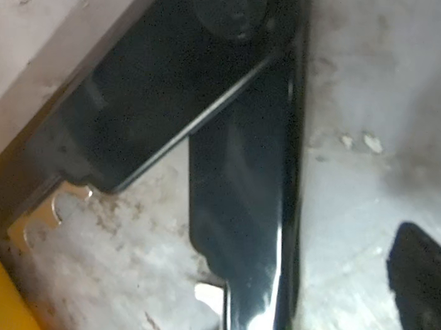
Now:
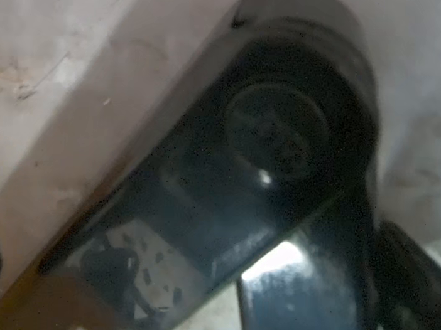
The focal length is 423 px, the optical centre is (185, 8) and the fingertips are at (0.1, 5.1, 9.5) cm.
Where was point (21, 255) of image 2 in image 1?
[5, 141]
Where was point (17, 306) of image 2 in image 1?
[2, 174]
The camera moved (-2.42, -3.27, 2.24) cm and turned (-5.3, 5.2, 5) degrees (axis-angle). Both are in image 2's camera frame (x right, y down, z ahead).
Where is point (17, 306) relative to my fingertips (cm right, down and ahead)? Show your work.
In image 1: (2, 174)
Lens distortion: small
Corrected for the turn = (2, 174) rotated by (5.3, -5.2, -5) degrees = (-24, 153)
Parallax in y = 153 - 306 = -153 px
Pixels from centre = 153 - 8 = 145 px
Depth = (focal length × move down - pixels from centre × move ahead) / parallax = (423 × (-3.27) - 145 × 2.24) / (-153) = (-1383.21 - 324.8) / (-153) = -1708.01 / (-153) = 11.2 cm
Right of the camera ≈ -4.4 cm
Down from the camera ≈ 7.4 cm
Offset = (right, down, depth) - fingertips = (-4.4, 7.4, 11.2) - (0.1, 5.1, 9.5) = (-4.5, 2.3, 1.7) cm
Between the fingers? no
